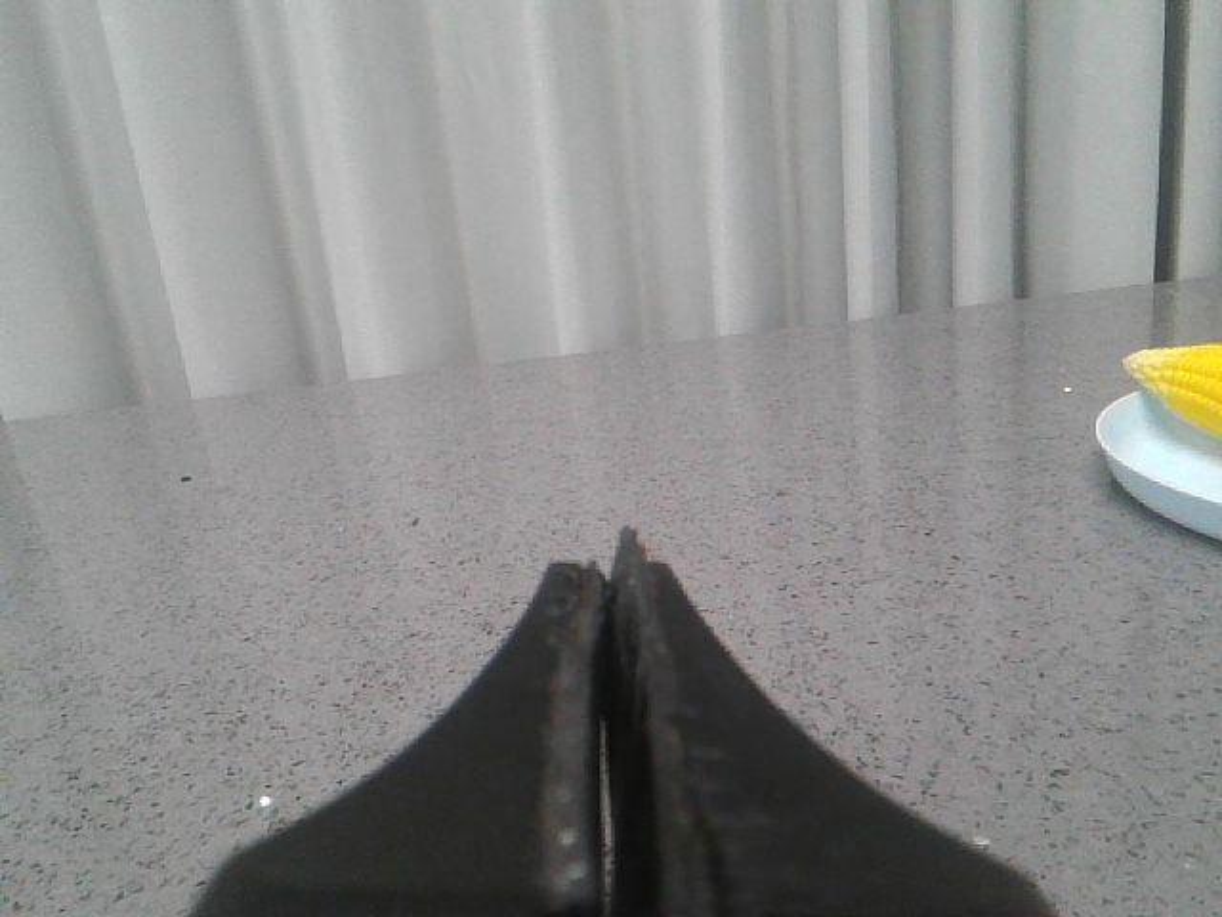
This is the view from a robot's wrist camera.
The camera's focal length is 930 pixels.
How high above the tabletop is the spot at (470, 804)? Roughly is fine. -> 0.13 m
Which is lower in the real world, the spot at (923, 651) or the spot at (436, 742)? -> the spot at (923, 651)
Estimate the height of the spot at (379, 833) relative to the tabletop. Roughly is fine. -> 0.13 m
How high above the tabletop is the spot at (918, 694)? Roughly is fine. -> 0.00 m
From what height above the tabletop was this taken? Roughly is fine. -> 0.17 m
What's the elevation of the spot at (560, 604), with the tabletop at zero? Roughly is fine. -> 0.12 m
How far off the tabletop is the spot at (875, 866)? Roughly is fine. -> 0.13 m
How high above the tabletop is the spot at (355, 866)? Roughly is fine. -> 0.13 m
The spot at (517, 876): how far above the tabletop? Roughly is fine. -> 0.13 m
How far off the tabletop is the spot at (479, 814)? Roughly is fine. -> 0.13 m
